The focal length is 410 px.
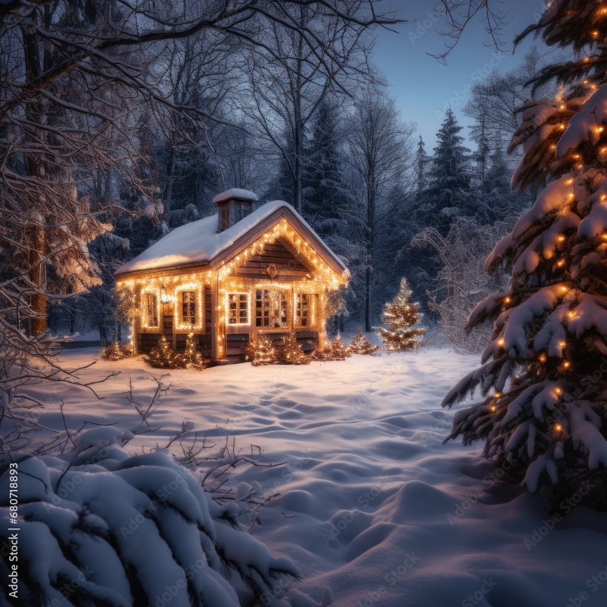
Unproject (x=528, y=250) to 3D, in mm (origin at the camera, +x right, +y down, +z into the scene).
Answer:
(1827, -426, 3324)

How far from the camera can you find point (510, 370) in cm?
348

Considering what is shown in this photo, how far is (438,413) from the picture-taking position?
6387 millimetres

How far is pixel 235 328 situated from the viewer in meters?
13.7

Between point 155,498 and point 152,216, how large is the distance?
5.26 m

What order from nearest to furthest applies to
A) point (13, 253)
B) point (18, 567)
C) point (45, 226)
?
point (18, 567) → point (45, 226) → point (13, 253)

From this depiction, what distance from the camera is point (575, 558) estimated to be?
249 centimetres

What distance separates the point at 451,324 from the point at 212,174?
17912 millimetres

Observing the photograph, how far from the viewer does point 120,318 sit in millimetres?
16781

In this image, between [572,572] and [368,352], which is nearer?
[572,572]

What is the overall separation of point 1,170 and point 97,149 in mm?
1184

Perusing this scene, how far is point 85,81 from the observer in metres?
3.82

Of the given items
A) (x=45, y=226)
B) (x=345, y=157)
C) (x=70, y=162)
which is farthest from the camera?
(x=345, y=157)

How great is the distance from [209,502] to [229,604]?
0.64 metres

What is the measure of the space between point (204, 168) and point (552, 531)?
26138mm

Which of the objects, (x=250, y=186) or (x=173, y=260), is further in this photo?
(x=250, y=186)

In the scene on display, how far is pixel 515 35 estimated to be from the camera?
4102 mm

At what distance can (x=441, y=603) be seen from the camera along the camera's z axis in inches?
82.5

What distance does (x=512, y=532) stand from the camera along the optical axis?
110 inches

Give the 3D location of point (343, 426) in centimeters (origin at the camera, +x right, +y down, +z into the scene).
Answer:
(56, 170, 567)

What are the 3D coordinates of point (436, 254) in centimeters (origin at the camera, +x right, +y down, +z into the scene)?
(974, -359, 3006)

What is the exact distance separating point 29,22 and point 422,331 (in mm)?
17299

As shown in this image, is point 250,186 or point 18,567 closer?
point 18,567
